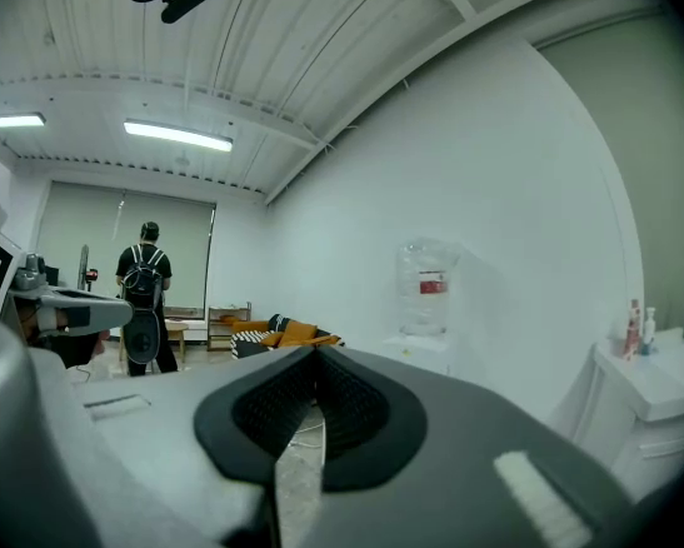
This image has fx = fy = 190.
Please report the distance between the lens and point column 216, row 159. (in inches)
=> roughly 85.6 in
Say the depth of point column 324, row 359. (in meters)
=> roughly 0.101 m
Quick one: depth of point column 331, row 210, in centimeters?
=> roughly 195.0 cm
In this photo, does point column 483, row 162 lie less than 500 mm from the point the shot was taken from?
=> no
